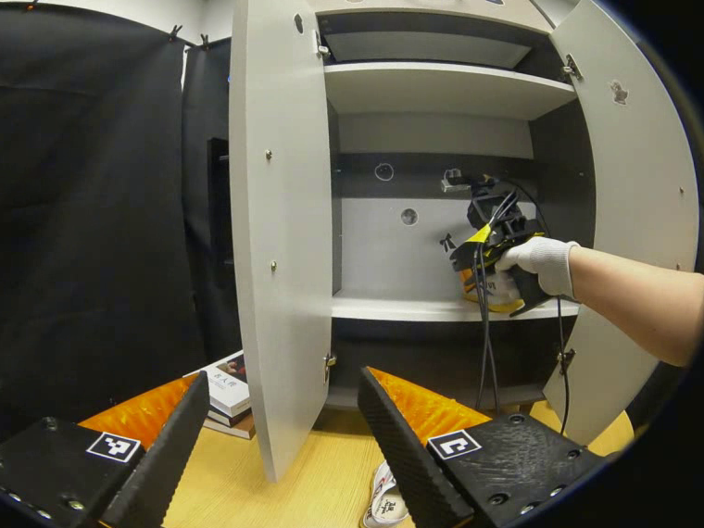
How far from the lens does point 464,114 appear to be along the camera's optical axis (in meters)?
0.582

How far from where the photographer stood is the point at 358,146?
2.010 ft

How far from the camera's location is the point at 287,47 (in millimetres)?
235

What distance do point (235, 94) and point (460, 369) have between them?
0.664 meters

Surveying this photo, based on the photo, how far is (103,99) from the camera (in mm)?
507

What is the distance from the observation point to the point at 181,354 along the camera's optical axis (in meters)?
0.876

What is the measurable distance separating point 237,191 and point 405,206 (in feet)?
1.624

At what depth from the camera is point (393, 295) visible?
23.82 inches

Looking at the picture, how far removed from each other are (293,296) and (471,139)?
583 mm

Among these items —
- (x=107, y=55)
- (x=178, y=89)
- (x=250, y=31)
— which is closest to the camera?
(x=250, y=31)

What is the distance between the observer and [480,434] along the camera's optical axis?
0.079 metres

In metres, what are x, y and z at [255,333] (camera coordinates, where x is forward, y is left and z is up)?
(0.212, 0.072, -0.061)

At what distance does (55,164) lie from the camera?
43.7 cm

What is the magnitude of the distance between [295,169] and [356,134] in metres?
0.403

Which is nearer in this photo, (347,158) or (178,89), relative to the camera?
(347,158)

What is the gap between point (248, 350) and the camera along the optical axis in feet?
0.710

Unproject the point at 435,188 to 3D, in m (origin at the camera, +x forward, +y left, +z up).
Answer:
(0.620, -0.191, 0.184)

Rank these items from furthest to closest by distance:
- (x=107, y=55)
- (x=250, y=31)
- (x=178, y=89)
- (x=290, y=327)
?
(x=178, y=89)
(x=107, y=55)
(x=290, y=327)
(x=250, y=31)

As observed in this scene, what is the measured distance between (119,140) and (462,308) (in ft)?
3.297

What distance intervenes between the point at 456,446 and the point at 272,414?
0.235 m

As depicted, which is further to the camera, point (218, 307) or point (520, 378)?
point (218, 307)

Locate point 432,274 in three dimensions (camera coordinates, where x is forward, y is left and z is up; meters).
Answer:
(0.658, -0.184, -0.028)
